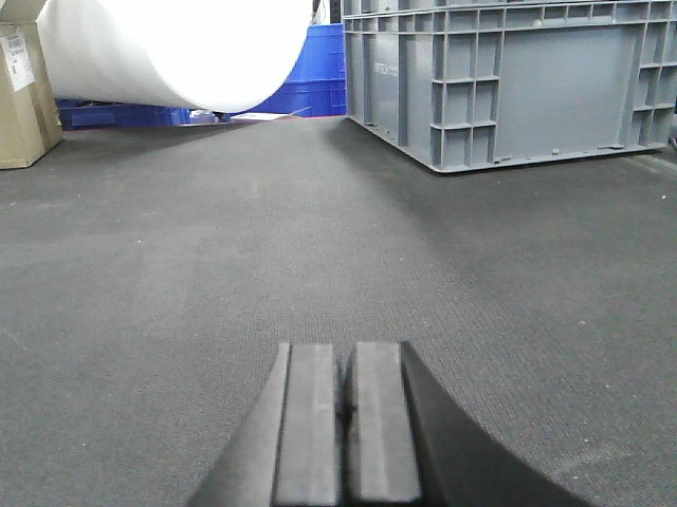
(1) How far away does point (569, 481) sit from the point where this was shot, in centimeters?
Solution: 27.4 centimeters
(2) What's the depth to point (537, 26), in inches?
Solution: 29.1 inches
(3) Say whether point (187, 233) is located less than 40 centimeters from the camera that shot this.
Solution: Nope
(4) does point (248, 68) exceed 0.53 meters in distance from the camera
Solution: Yep
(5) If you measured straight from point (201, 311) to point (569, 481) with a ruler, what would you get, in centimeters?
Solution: 31.0 centimeters
